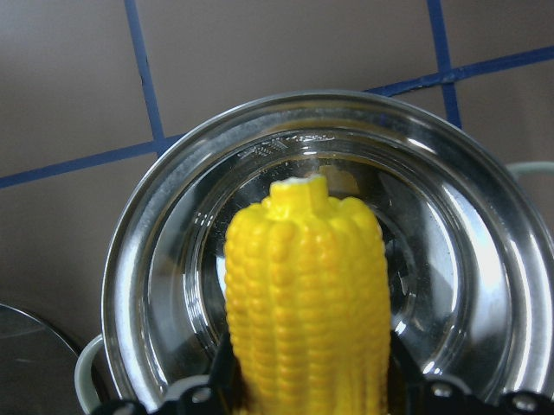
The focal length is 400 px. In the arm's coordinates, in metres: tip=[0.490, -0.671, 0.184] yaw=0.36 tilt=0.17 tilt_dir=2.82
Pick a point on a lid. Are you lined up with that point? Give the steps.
Lid: pixel (468, 241)
Where the gripper would land: (308, 353)
Error right in the image ≈ 0.087 m
Error up in the image ≈ 0.038 m
Image right, in the arm's axes = (cos(yaw), sin(yaw)) = (cos(0.36), sin(0.36)) = (0.936, 0.352)
Image up, in the arm's axes = (-sin(yaw), cos(yaw)) = (-0.352, 0.936)
Move = error right · image right + error up · image up = 0.087 · (0.936, 0.352) + 0.038 · (-0.352, 0.936) = (0.068, 0.066) m
Goal = tip + move = (0.490, -0.671) + (0.068, 0.066) = (0.558, -0.605) m
Distance to move = √(0.068² + 0.066²) = 0.095 m
Lined up (within 0.02 m)? 0.095 ≥ 0.02, so no
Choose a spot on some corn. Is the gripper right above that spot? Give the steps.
Corn: pixel (308, 306)
Where the gripper would land: (308, 353)
Error right in the image ≈ 0.005 m
Error up in the image ≈ 0.029 m
Image right, in the arm's axes = (cos(yaw), sin(yaw)) = (cos(0.36), sin(0.36)) = (0.936, 0.352)
Image up, in the arm's axes = (-sin(yaw), cos(yaw)) = (-0.352, 0.936)
Move = error right · image right + error up · image up = 0.005 · (0.936, 0.352) + 0.029 · (-0.352, 0.936) = (-0.006, 0.029) m
Goal = tip + move = (0.490, -0.671) + (-0.006, 0.029) = (0.484, -0.642) m
Distance to move = √((-0.006)² + 0.029²) = 0.030 m
Lined up (within 0.02 m)? 0.030 ≥ 0.02, so no
